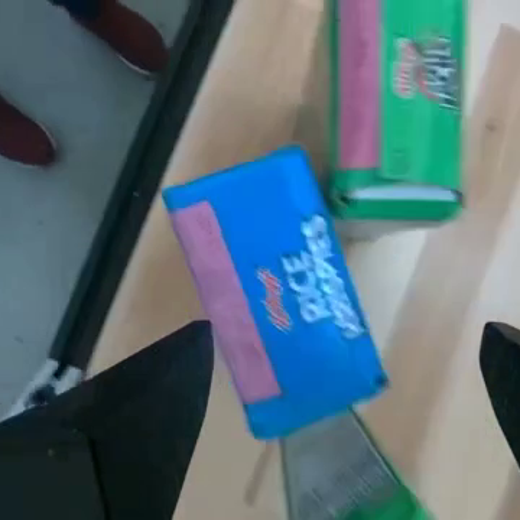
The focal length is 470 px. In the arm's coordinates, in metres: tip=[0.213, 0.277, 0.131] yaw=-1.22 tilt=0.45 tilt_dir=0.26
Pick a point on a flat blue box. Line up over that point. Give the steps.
Flat blue box: pixel (272, 311)
Where the gripper would land: (341, 335)
Error right in the image ≈ -0.018 m
Error up in the image ≈ 0.007 m
Image right, in the arm's axes = (cos(yaw), sin(yaw)) = (cos(-1.22), sin(-1.22)) = (0.344, -0.939)
Image up, in the arm's axes = (-sin(yaw), cos(yaw)) = (0.939, 0.344)
Move = error right × image right + error up × image up = -0.018 × (0.344, -0.939) + 0.007 × (0.939, 0.344) = (0.000, 0.019) m
Goal = tip + move = (0.213, 0.277) + (0.000, 0.019) = (0.213, 0.296) m
Distance to move = √(0.000² + 0.019²) = 0.019 m
Already lined up (within 0.02 m)? 0.019 < 0.02, so yes
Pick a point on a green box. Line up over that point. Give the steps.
Green box: pixel (397, 103)
Where the gripper would land: (341, 335)
Error right in the image ≈ 0.015 m
Error up in the image ≈ 0.062 m
Image right, in the arm's axes = (cos(yaw), sin(yaw)) = (cos(-1.22), sin(-1.22)) = (0.344, -0.939)
Image up, in the arm's axes = (-sin(yaw), cos(yaw)) = (0.939, 0.344)
Move = error right × image right + error up × image up = 0.015 × (0.344, -0.939) + 0.062 × (0.939, 0.344) = (0.063, 0.007) m
Goal = tip + move = (0.213, 0.277) + (0.063, 0.007) = (0.276, 0.284) m
Distance to move = √(0.063² + 0.007²) = 0.063 m
Already lined up (within 0.02 m)? 0.063 ≥ 0.02, so no
